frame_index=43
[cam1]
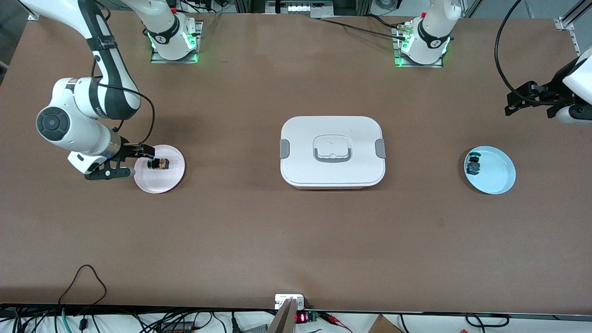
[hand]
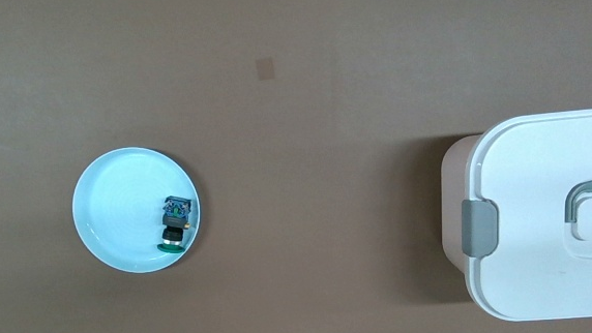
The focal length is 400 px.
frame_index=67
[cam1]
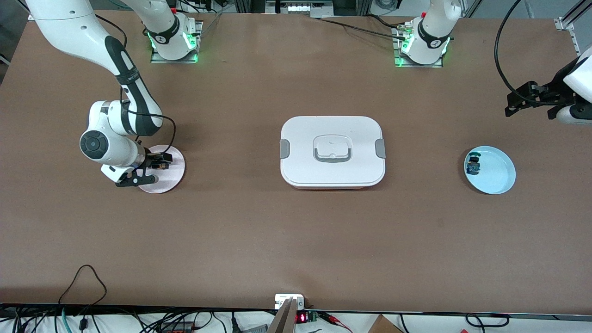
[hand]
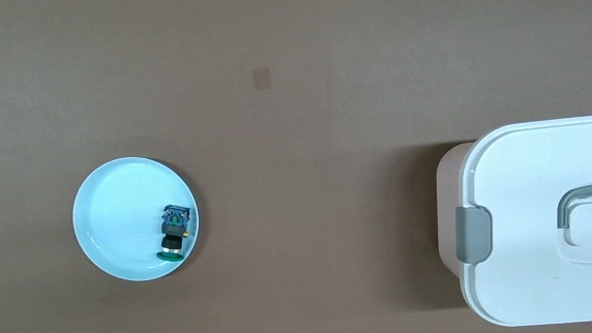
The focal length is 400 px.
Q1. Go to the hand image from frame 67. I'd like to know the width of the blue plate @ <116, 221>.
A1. About 0.184 m.

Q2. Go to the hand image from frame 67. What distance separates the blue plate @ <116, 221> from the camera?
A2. About 0.602 m.

